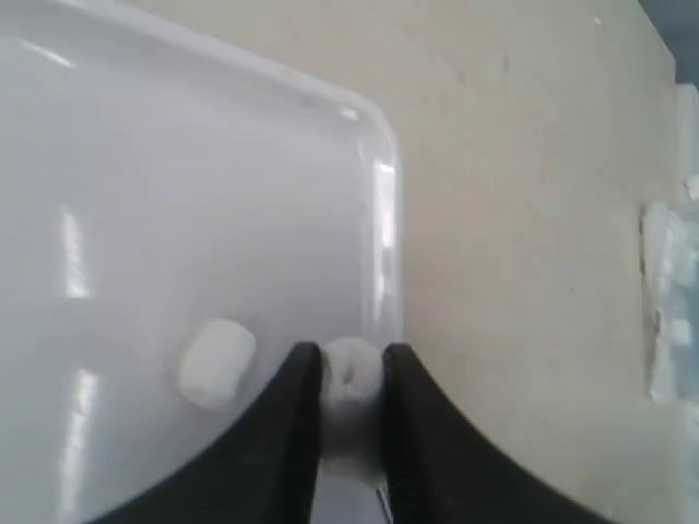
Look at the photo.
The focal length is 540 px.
Depth estimate for the point at (521, 241), please. Report lengths in metres.
=> 0.364
Who's closer to the camera, the point at (549, 218) or the point at (202, 67)?
=> point at (202, 67)
depth from camera for the point at (345, 243)
Report lengths in metres.
=> 0.236
What distance is there between the point at (521, 241) and the point at (202, 67) (metres)?
=> 0.253
Quick check: how far is the point at (345, 243) from the point at (54, 504) (metres)?
=> 0.137
Depth reading at the point at (620, 447) (metres)?
=> 0.496
